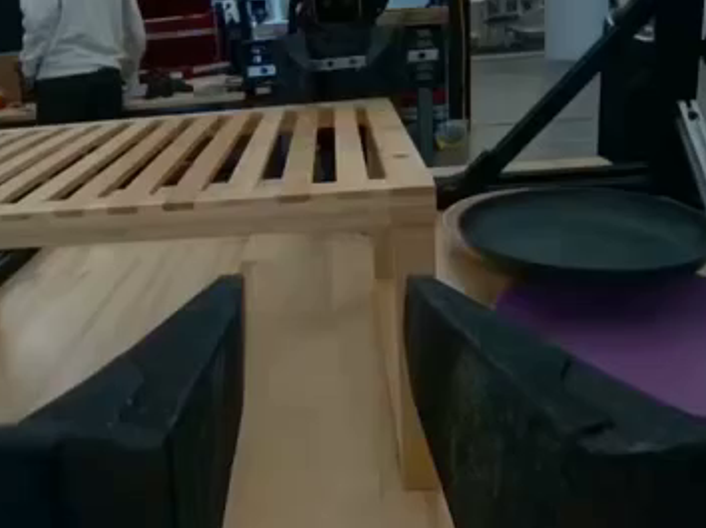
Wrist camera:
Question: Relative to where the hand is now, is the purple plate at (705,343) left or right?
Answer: Right, I think.

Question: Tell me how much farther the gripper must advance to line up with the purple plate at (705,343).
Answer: 276mm forward.

